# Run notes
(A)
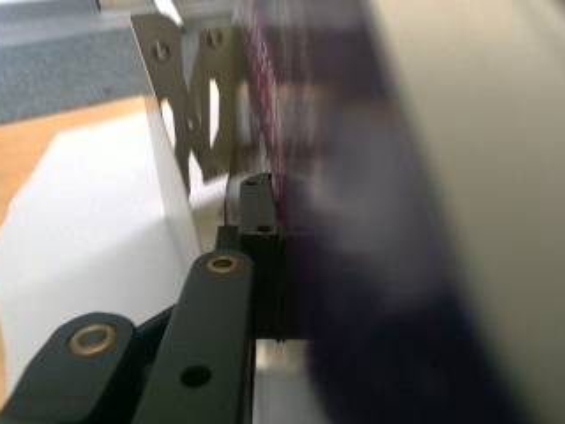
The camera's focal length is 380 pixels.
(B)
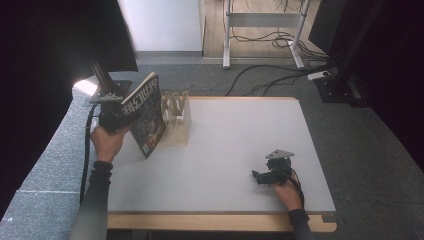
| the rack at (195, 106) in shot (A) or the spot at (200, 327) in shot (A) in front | the spot at (200, 327) in shot (A) |
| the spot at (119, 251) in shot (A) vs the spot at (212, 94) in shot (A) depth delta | 5.6 centimeters |
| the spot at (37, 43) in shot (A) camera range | 136.3 centimeters |
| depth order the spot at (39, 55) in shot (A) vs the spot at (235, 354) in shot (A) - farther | the spot at (39, 55) in shot (A) |
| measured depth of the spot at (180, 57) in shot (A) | 20.6 centimeters |
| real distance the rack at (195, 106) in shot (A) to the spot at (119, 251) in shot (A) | 13.3 centimeters |
